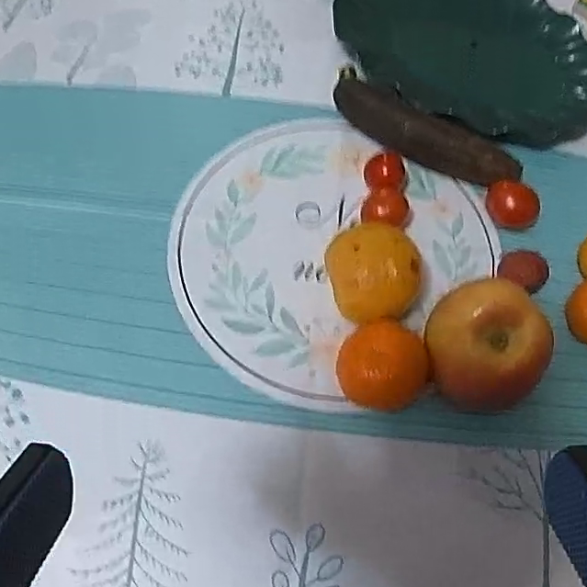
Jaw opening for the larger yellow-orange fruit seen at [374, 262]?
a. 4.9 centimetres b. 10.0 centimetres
a
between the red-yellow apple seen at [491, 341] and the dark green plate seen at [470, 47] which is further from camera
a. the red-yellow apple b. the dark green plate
b
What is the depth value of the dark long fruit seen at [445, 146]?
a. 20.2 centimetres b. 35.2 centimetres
b
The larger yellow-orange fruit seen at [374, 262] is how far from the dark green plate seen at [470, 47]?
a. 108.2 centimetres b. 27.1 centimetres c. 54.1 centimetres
b
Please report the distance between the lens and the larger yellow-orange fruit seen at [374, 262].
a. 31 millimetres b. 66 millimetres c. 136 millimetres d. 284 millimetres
d
